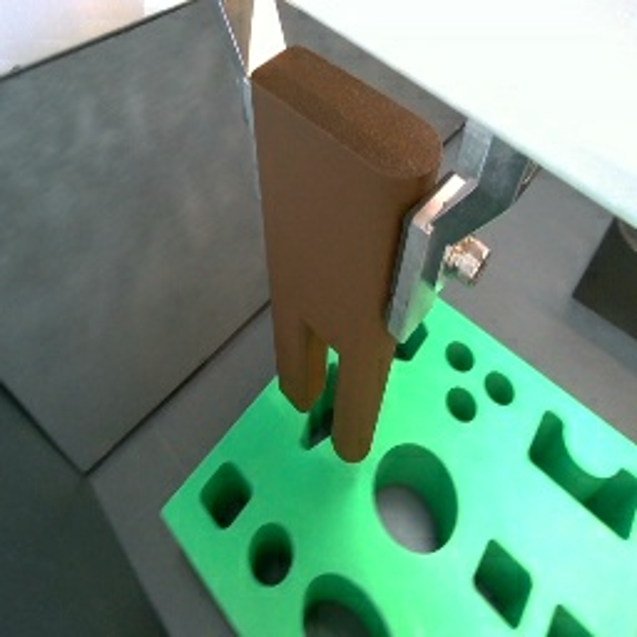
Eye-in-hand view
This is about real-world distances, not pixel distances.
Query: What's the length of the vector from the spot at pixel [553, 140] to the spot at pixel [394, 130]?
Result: I'd say 5.4 centimetres.
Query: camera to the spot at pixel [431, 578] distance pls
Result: The camera is 21.5 centimetres from the spot at pixel [431, 578].
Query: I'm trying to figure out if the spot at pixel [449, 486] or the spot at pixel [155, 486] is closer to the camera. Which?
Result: Looks like the spot at pixel [449, 486].
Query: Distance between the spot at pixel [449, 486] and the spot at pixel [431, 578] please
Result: Approximately 4.8 centimetres.
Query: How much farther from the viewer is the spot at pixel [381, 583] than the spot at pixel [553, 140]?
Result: The spot at pixel [381, 583] sits 14.8 centimetres further back.
